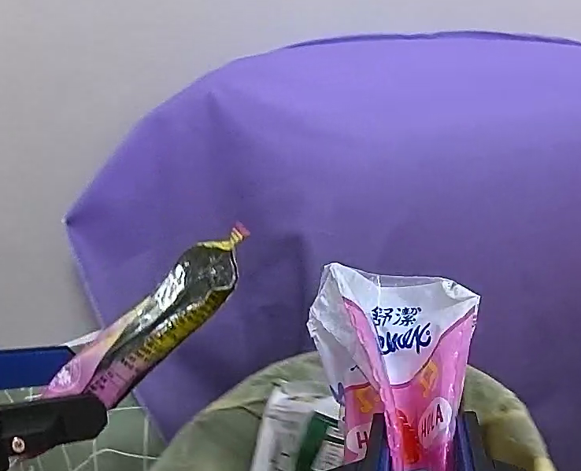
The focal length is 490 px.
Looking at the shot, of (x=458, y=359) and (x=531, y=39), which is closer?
(x=458, y=359)

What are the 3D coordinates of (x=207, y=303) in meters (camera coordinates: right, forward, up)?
(-0.030, 0.173, -0.023)

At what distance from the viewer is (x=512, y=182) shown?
0.332 meters

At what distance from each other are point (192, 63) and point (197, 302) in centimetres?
29.0

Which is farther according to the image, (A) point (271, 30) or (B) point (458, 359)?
(A) point (271, 30)

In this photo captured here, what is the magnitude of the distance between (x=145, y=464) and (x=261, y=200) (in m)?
0.225

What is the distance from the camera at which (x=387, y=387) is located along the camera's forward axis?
11.3 cm

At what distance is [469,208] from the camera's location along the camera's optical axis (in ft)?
1.078

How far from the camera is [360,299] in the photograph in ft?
0.424

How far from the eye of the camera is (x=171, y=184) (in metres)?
0.378

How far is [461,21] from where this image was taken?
0.415m

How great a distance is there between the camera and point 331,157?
0.336m

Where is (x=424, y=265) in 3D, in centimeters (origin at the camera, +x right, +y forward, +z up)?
(9.2, 32.7, -2.0)

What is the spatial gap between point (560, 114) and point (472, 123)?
0.274 feet

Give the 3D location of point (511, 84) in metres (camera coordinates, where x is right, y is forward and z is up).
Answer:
(0.174, 0.361, 0.131)

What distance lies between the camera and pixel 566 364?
0.359 metres

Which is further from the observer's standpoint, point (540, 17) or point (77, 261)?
point (540, 17)

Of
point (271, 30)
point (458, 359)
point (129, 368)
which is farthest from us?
point (271, 30)

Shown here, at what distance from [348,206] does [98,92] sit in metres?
0.248

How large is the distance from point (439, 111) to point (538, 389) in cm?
24.7

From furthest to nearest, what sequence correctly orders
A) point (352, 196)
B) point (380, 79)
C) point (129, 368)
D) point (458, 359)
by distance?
point (380, 79), point (352, 196), point (129, 368), point (458, 359)

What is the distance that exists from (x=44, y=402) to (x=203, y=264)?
78mm

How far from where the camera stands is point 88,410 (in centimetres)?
16.1
